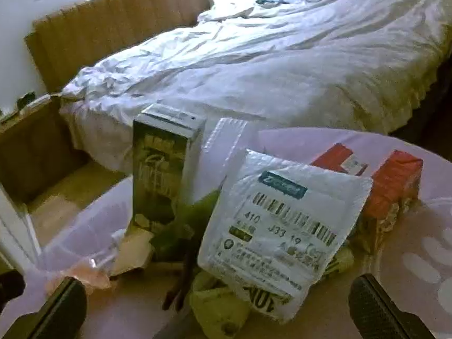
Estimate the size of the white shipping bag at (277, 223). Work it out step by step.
True size: about 10.0 cm
Endpoints: (242, 299), (306, 164)
Size in the image = sqrt((306 - 242)^2 + (299 - 164)^2) = 149 px
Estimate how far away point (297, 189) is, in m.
0.205
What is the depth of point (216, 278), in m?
0.243
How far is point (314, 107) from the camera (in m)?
0.646
